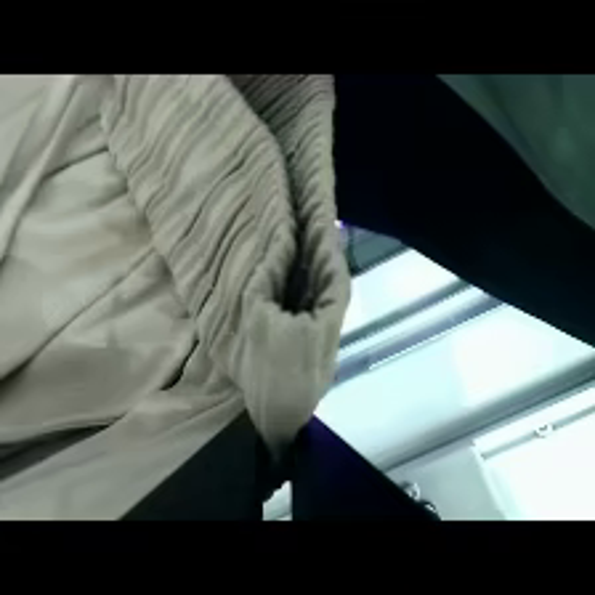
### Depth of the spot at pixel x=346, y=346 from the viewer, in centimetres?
About 35.8cm

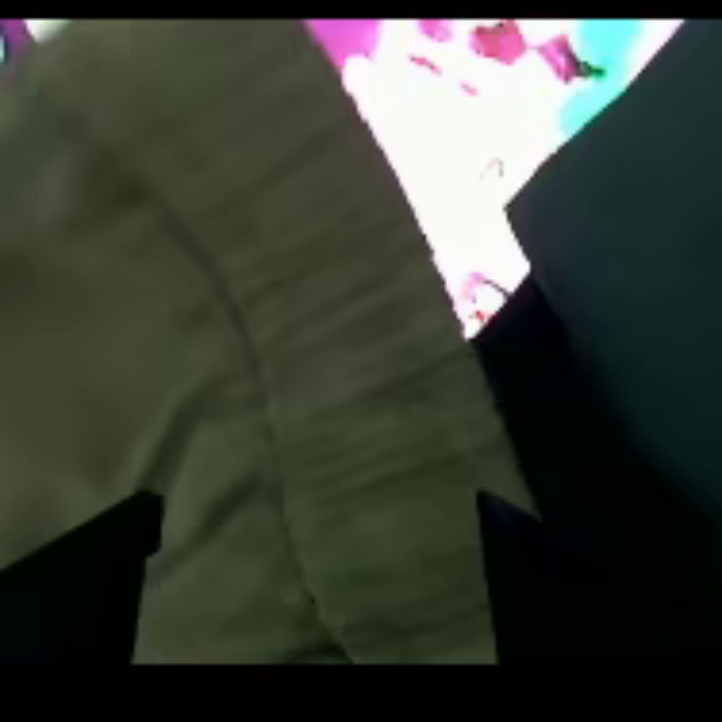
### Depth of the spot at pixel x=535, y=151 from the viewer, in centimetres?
About 26.5cm

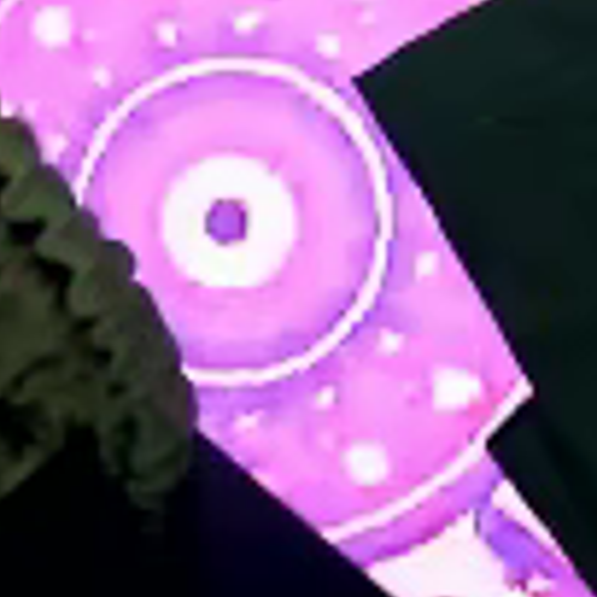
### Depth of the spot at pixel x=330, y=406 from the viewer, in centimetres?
About 27.3cm

